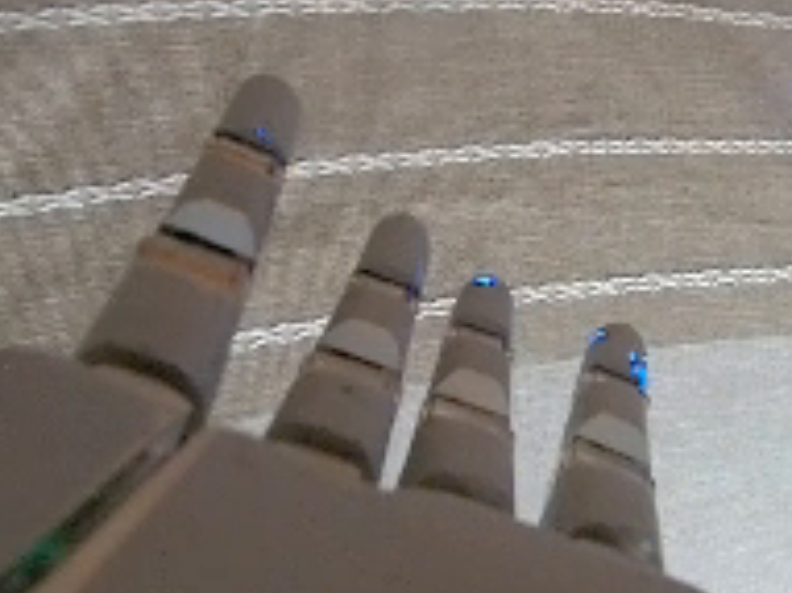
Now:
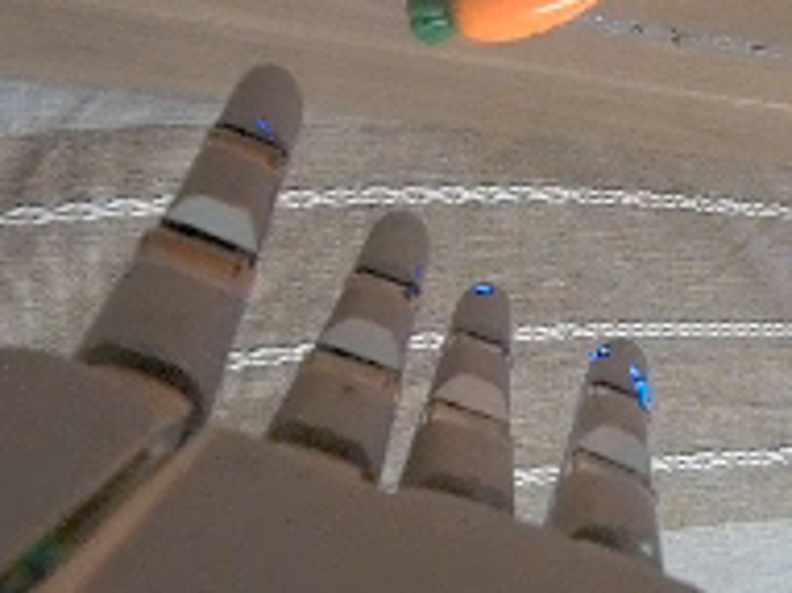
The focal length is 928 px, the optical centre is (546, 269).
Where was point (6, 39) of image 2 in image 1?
out of view
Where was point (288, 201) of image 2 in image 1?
[282, 7]
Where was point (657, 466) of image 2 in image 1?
[664, 283]
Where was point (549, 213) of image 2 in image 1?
[556, 23]
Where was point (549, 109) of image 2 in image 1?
out of view
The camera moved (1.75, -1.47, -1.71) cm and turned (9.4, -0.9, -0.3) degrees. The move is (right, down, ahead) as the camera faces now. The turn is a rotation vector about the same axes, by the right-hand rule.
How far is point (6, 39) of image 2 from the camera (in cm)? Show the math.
Same point in image 1: out of view, so can't triangulate
Depth by eye: about 54.4 cm
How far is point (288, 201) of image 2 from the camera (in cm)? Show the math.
Same point in image 1: (282, 7)
Lens distortion: small, but non-square pixels can throw off triangulation
Depth by eye: about 69.2 cm
